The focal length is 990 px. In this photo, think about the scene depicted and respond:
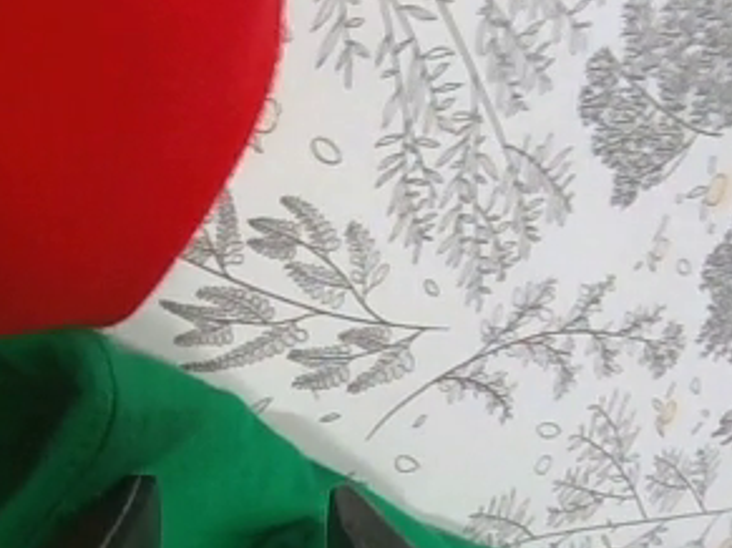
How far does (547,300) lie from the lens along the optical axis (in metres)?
0.252

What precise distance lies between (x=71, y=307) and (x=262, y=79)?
3.5cm

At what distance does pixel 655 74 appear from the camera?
0.252m

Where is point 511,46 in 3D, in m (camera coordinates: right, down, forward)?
(0.029, -0.046, 0.214)

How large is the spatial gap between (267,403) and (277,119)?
0.057 metres

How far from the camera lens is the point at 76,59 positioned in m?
0.094

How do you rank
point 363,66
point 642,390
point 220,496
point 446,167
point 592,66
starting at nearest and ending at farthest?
point 220,496
point 363,66
point 446,167
point 592,66
point 642,390

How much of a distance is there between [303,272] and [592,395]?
12.3 centimetres

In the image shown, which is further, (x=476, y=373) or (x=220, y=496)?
(x=476, y=373)

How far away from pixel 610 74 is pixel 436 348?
0.075 m

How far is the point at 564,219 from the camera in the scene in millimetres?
246

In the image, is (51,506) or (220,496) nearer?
(51,506)

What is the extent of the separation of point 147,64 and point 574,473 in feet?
0.739

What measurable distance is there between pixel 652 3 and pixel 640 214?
5.4 cm

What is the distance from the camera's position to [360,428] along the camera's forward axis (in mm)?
219

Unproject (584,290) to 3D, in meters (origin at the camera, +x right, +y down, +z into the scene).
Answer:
(0.055, 0.005, 0.263)

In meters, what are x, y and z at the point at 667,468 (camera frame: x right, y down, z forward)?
(0.099, 0.065, 0.333)

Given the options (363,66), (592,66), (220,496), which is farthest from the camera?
(592,66)

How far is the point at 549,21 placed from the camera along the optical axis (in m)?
0.219

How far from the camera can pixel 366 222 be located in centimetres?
20.0

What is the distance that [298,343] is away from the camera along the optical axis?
197 mm

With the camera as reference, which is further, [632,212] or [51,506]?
[632,212]

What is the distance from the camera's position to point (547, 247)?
245 mm
